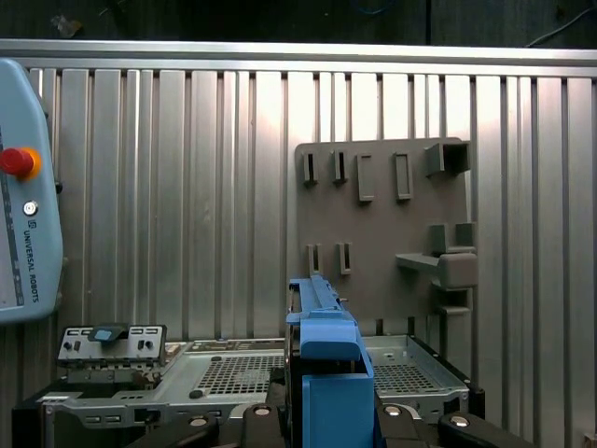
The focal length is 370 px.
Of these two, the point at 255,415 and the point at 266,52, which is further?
the point at 266,52

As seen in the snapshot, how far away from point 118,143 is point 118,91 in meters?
0.065

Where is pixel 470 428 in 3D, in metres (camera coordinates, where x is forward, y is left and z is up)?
(0.101, -0.048, -0.055)

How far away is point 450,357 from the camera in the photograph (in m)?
0.455

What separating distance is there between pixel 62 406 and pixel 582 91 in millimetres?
654

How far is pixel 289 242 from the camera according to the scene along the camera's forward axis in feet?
1.482

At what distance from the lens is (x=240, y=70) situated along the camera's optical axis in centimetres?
45.5

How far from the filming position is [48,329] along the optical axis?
1.450 feet

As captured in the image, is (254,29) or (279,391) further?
(254,29)

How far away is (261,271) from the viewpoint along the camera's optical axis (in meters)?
0.451

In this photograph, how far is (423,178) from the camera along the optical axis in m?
0.449

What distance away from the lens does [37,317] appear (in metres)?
0.402

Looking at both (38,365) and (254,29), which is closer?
(38,365)

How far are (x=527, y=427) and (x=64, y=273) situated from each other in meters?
0.603

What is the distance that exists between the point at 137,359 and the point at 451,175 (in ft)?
1.297

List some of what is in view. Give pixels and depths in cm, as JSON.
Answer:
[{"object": "teach pendant", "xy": [23, 196], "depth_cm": 40.2}, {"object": "blue bracket", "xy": [326, 378], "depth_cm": 10.8}]

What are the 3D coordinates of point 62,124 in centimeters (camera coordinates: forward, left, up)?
(44.7, 28.9, 12.7)

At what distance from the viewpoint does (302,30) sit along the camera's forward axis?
1302 millimetres
